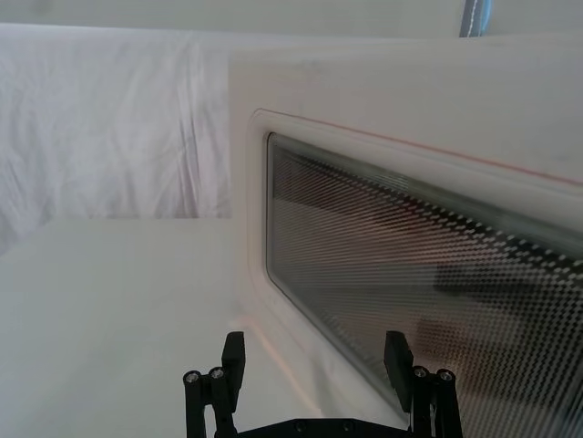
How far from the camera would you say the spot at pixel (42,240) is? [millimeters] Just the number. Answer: 525
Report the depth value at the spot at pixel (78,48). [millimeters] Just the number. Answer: 575
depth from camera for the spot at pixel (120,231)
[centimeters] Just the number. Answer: 57
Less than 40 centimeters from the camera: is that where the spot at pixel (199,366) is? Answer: yes
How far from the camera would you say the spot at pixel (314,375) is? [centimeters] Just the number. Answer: 27
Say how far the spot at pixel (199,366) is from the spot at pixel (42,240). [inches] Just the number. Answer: 14
